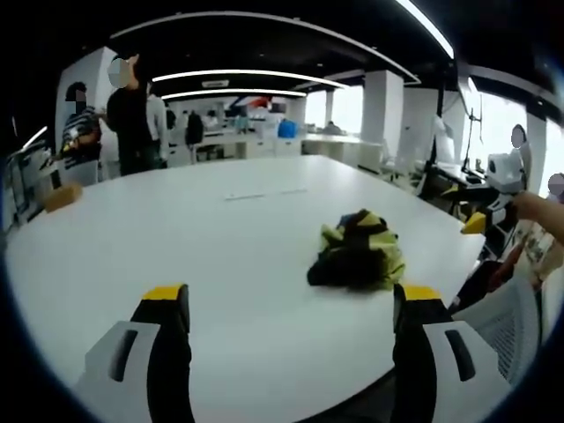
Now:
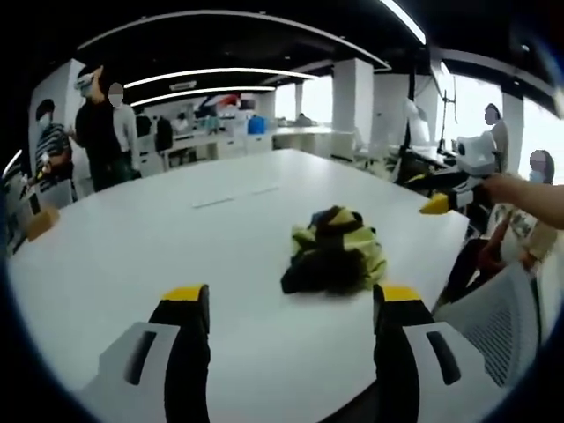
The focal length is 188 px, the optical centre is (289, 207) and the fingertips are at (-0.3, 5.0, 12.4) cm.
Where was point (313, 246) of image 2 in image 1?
[340, 244]
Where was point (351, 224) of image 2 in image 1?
[377, 226]
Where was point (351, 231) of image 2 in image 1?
[376, 233]
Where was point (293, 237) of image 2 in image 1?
[322, 234]
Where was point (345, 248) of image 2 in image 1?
[370, 248]
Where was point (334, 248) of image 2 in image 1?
[359, 247]
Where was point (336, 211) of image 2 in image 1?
[364, 214]
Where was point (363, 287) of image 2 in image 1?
[382, 287]
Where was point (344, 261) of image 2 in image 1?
[367, 260]
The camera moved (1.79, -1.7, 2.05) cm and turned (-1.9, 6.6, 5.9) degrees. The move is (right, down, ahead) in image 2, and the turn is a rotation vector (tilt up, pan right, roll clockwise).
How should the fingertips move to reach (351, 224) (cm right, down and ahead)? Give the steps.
Match in image 1: (377, 226)
Lens distortion: too large to triangulate
Depth: about 29.9 cm
Right of the camera: about 10.2 cm
Down from the camera: about 2.8 cm
Offset = (right, down, depth) - fingertips = (10.2, 2.8, 29.9) - (-0.3, 5.0, 12.4) = (10.5, -2.2, 17.5) cm
Between the fingers? no
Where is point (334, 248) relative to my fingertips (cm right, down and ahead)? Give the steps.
Match in image 1: (359, 247)
Lens distortion: too large to triangulate
Depth: about 27.3 cm
Right of the camera: about 6.8 cm
Down from the camera: about 6.2 cm
Offset = (right, down, depth) - fingertips = (6.8, 6.2, 27.3) - (-0.3, 5.0, 12.4) = (7.1, 1.2, 14.9) cm
Between the fingers? no
